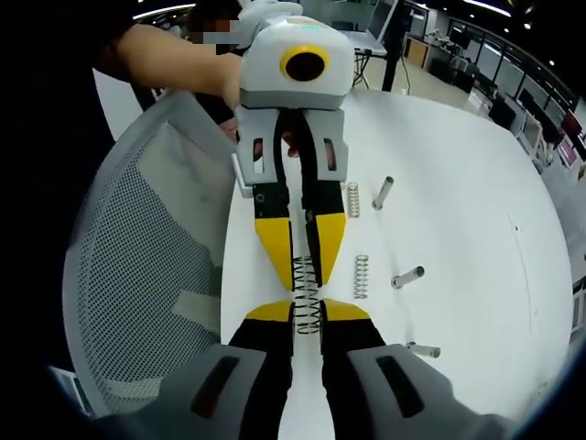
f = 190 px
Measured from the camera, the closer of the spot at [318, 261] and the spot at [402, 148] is the spot at [318, 261].
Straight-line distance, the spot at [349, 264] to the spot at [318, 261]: 115 mm.
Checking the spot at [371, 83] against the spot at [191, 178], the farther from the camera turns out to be the spot at [371, 83].
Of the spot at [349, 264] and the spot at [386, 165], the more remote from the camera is the spot at [386, 165].
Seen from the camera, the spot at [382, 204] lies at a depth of 256 mm.
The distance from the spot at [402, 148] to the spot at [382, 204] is 165 mm.
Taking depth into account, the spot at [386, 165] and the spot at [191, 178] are 314 mm apart.
